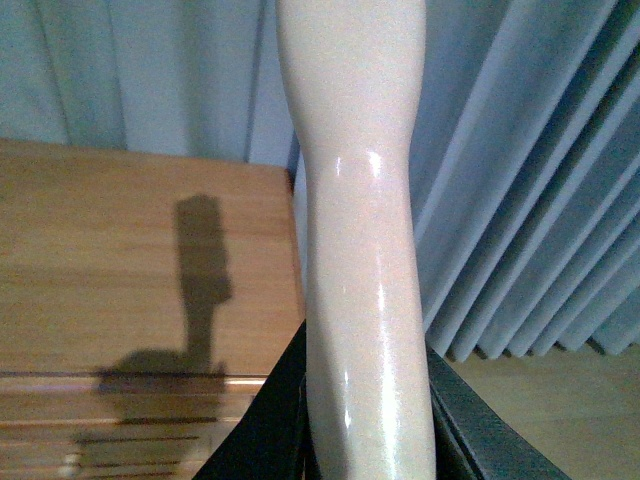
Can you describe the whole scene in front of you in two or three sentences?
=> A long, smooth, pale object with a narrow middle stands upright close to my camera, with black gripper parts at the bottom of the view. Behind it on the left is a brown surface with a dark shadow cast on it. Pale bluish-grey pleated fabric hangs in the background, above a plain floor-like surface on the right.
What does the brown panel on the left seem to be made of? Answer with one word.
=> Wood
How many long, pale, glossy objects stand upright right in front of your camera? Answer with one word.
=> One
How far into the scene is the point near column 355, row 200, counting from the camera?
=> approx. 7.9 cm
